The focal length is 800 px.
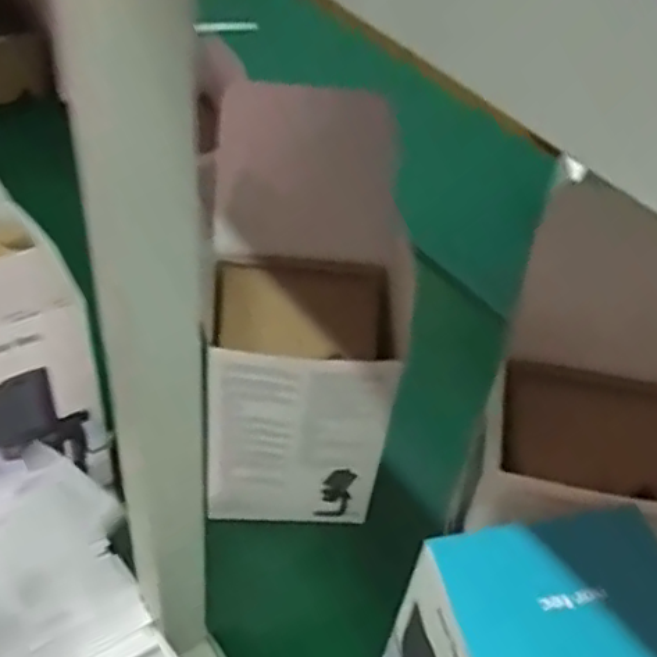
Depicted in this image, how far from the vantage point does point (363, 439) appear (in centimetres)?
67.1

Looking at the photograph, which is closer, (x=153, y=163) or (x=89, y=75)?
(x=89, y=75)

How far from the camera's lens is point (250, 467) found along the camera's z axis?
69.9 cm

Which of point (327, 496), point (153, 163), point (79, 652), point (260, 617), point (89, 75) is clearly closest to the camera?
point (89, 75)

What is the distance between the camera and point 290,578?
0.884 metres

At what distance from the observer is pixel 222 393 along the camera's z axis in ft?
2.053

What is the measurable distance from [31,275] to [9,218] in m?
0.120

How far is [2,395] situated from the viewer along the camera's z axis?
618 mm

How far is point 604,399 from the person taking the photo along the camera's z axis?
613 mm

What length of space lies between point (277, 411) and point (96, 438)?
0.603ft

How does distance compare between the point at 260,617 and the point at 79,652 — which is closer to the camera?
the point at 79,652

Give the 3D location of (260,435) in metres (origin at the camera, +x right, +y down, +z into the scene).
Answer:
(-0.057, 0.090, 0.664)

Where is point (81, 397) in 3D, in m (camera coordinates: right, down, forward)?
(-0.205, 0.058, 0.659)

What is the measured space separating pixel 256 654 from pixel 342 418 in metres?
0.391

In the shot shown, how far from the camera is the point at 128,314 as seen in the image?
542mm

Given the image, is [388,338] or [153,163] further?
[388,338]

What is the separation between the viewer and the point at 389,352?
0.621 meters

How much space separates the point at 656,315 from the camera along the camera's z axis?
72.5 centimetres

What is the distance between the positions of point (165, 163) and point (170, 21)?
110mm

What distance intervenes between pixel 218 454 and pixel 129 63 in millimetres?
405

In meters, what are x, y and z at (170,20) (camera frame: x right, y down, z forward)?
(-0.065, -0.125, 0.335)

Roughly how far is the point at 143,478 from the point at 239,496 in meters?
0.125

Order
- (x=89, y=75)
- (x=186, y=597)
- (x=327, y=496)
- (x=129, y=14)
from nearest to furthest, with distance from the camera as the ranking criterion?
(x=129, y=14)
(x=89, y=75)
(x=186, y=597)
(x=327, y=496)
